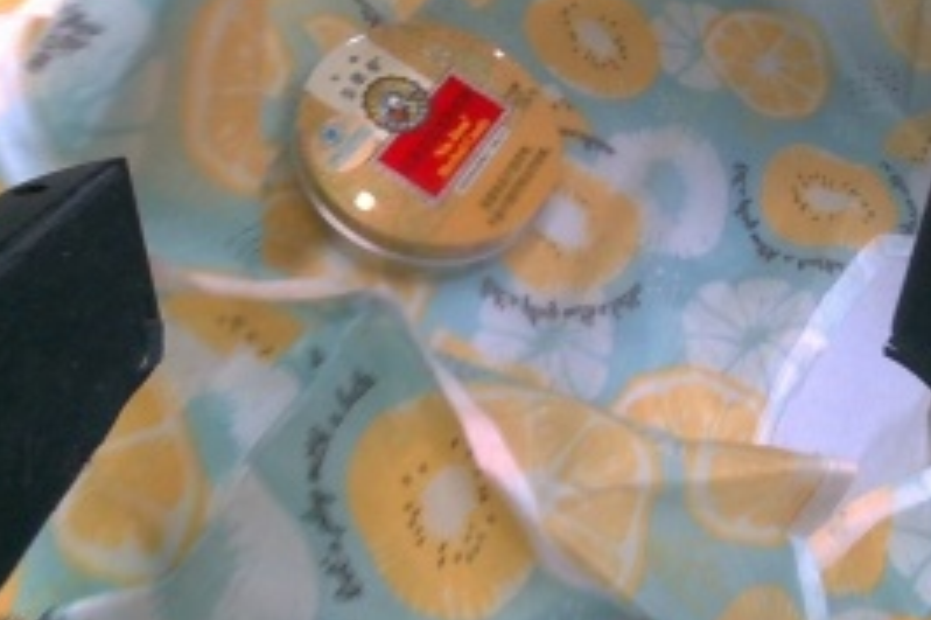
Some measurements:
width of the round tin:
6.9 cm.
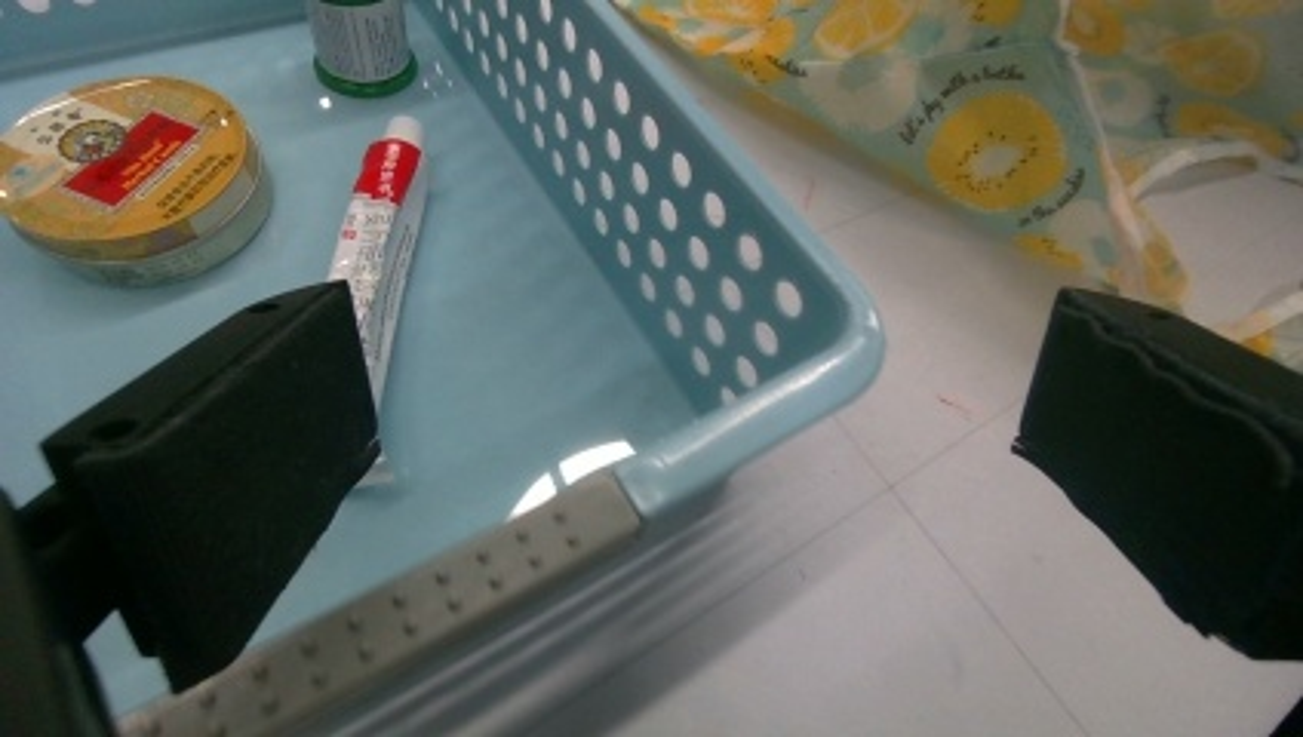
width of the red cap:
1.6 cm.
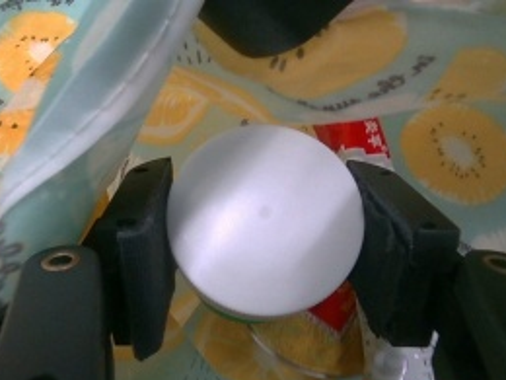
width of the white lid:
3.9 cm.
